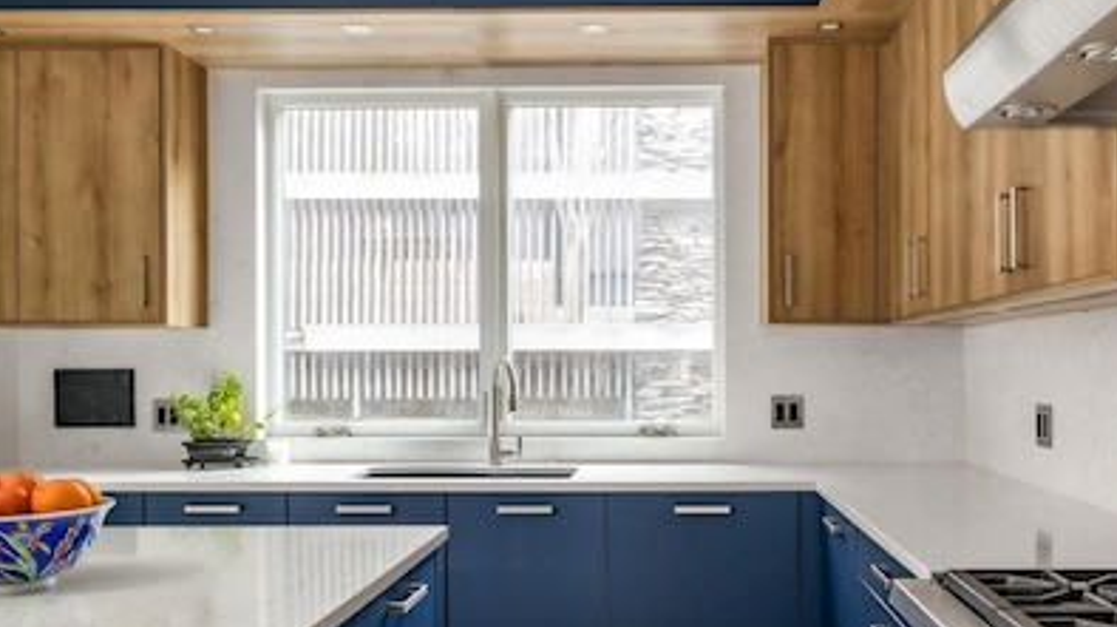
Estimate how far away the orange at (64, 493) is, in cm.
177.5
